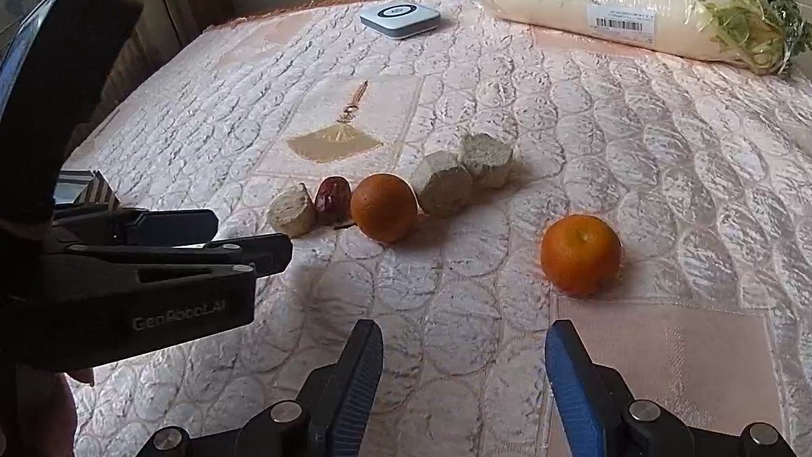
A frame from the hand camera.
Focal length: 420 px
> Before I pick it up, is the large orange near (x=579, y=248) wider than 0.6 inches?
yes
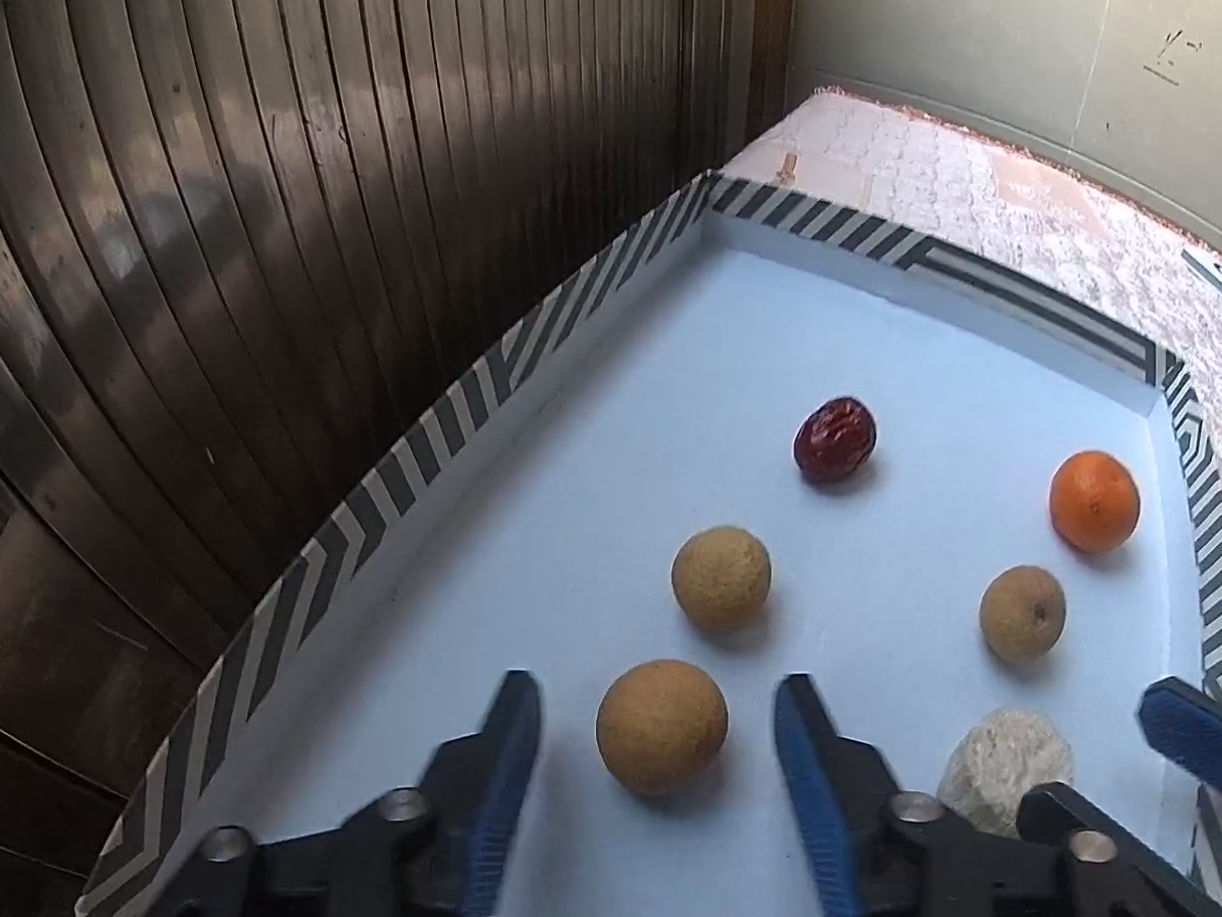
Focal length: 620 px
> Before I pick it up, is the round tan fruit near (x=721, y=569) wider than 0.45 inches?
yes
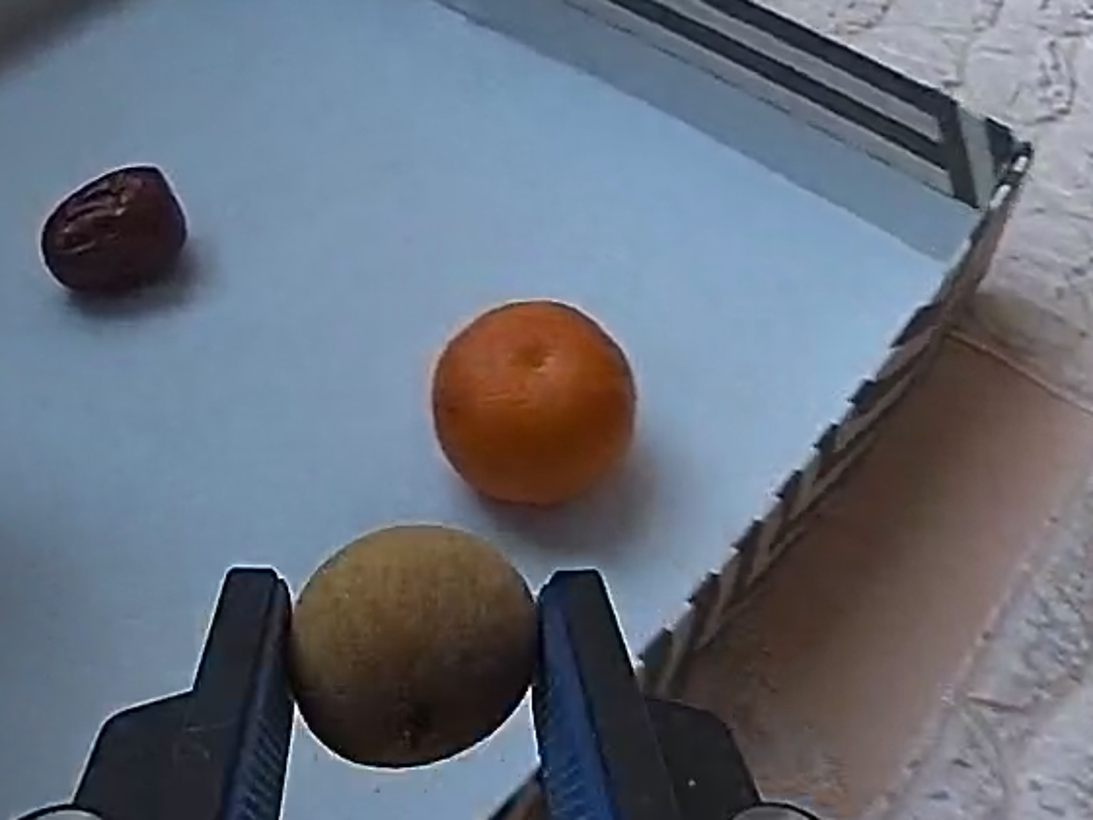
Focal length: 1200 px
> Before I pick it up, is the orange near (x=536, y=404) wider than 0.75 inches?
yes
